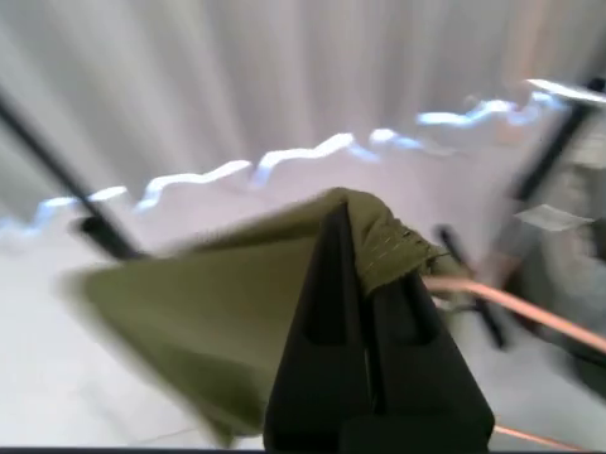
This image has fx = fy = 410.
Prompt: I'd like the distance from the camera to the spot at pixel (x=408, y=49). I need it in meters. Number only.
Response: 1.196

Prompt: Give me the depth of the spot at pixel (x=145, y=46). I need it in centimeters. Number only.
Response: 103.4

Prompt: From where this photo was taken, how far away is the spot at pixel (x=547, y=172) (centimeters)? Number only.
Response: 71.1

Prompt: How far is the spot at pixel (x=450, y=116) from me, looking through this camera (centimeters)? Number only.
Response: 152.3

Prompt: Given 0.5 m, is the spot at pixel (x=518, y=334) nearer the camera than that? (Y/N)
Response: N

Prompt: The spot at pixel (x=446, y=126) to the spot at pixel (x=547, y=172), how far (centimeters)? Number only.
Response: 87.4

